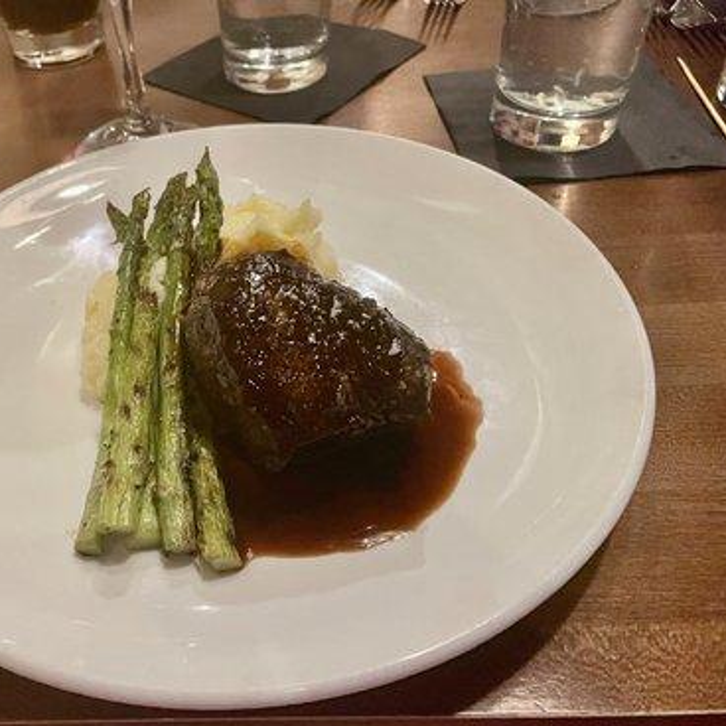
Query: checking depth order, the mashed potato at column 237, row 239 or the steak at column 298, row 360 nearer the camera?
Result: steak
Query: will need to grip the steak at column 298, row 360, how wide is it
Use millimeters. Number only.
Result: 88
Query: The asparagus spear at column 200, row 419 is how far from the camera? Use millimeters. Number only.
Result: 507
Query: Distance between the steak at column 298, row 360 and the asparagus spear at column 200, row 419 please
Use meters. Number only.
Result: 0.049
